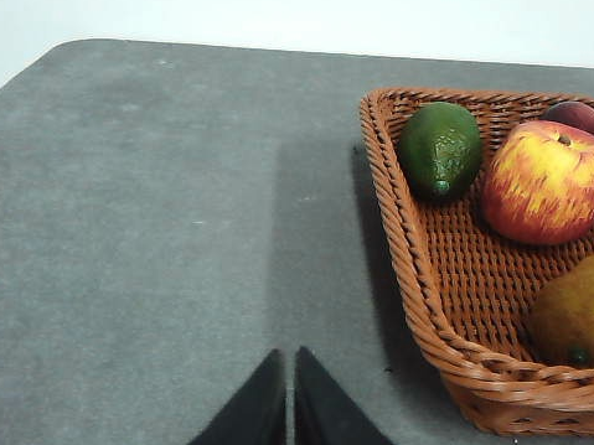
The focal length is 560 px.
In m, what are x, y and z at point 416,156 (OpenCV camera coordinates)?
(0.078, -0.043, 0.369)

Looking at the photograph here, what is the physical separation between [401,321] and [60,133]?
1.061ft

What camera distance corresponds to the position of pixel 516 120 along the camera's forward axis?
1.416ft

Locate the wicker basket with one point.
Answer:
(443,304)

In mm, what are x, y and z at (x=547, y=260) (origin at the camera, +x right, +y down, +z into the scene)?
(150, 23, 341)

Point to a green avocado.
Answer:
(440, 149)

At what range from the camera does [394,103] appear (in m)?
0.422

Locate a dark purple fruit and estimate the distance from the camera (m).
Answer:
(582, 118), 0.370 m

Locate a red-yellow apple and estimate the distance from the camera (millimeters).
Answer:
[548, 179], 313 millimeters

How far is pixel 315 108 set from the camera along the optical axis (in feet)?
1.807

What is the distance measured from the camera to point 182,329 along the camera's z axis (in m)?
0.286

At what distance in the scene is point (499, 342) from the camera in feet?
0.924

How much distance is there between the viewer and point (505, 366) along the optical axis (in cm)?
19.8

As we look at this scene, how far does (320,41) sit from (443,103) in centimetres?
34.1

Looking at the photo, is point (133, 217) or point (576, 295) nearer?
point (576, 295)

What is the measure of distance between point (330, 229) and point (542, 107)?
19.7cm

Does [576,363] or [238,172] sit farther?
[238,172]

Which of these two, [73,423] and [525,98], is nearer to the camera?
[73,423]

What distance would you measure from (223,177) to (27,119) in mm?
193

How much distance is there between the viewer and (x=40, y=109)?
0.503m

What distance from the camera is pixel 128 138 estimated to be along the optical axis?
1.525ft
